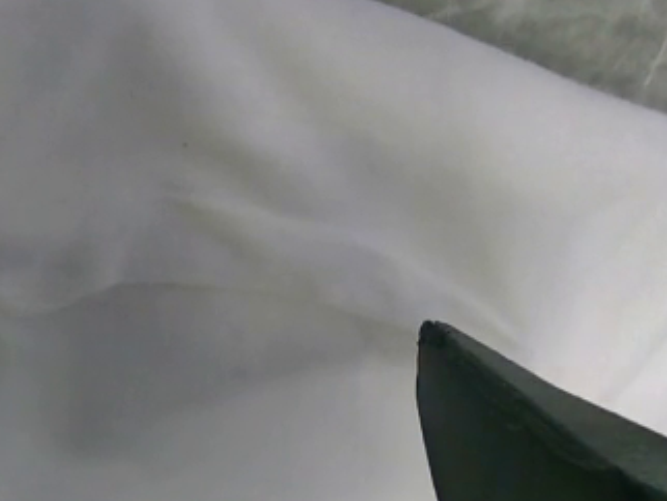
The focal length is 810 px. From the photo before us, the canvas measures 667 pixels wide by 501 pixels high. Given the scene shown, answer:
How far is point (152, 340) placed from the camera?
0.17 m

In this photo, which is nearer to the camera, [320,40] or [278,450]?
[320,40]

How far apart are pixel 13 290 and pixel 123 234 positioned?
2.3cm

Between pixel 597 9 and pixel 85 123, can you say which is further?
pixel 597 9

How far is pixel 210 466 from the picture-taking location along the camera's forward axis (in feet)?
0.61

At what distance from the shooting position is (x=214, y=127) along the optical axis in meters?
0.15

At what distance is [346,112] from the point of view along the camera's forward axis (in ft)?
0.54

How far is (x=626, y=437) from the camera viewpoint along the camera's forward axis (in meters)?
0.10

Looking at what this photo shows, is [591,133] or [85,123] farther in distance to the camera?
[591,133]

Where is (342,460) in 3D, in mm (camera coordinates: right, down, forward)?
(2, 52, 203)

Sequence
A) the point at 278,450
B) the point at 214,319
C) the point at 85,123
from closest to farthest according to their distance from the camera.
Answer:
1. the point at 85,123
2. the point at 214,319
3. the point at 278,450

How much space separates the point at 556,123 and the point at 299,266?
0.217 ft

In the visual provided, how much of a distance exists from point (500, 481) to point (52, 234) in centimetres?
8.8

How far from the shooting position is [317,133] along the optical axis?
0.538 feet

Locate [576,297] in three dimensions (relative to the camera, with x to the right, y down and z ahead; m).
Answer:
(0.059, 0.011, 0.212)

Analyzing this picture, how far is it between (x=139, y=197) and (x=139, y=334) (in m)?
0.03

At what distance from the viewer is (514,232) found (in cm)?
19.5

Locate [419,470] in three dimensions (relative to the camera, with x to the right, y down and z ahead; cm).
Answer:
(2.2, 5.7, 21.6)

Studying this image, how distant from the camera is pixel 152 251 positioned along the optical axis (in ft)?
0.52

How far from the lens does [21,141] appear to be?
13.7 cm

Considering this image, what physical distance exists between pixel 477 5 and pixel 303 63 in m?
0.04

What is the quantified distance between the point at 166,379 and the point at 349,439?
0.05 meters

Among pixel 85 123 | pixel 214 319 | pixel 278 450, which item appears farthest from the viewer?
pixel 278 450
